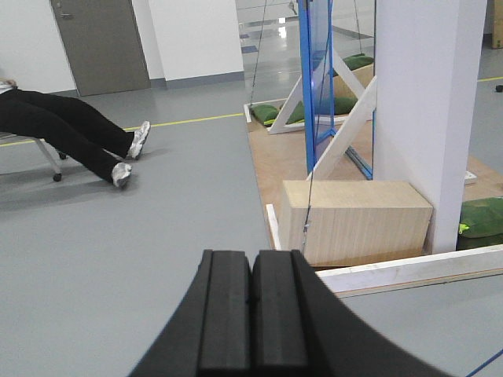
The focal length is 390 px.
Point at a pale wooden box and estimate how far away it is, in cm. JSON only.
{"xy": [355, 221], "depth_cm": 133.2}
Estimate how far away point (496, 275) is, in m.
1.37
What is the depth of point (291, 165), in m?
2.40
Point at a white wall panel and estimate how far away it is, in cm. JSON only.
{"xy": [428, 117], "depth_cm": 129.5}
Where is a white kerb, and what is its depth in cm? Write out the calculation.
Pixel: (409, 272)
Edges: (410, 258), (413, 282)
Size in the image = sqrt((413 - 410)^2 + (282 - 258)^2) = 24 px
Real size: about 8.8 cm
Distance from the camera = focal length * real size / size in the image = 390 * 8.8 / 24 = 143.0 cm
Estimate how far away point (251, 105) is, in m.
3.49
